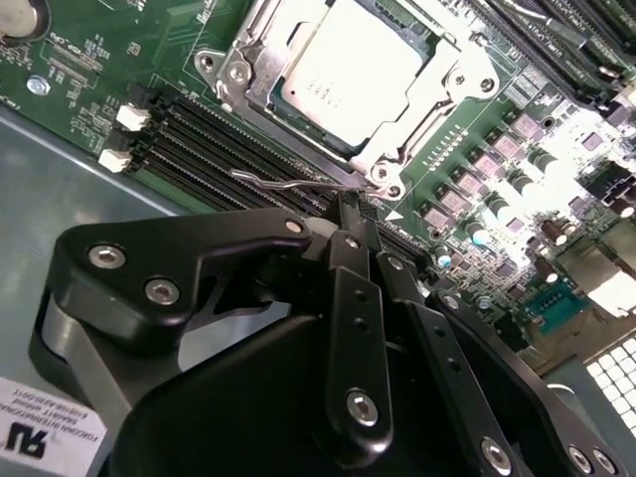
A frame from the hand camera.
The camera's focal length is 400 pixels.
The camera depth at the cpu cover at column 259, row 87 is 14.9 centimetres.
The depth of pixel column 502, row 318 is 21.6 centimetres.
The depth of pixel column 283, row 105 is 15.5 centimetres.
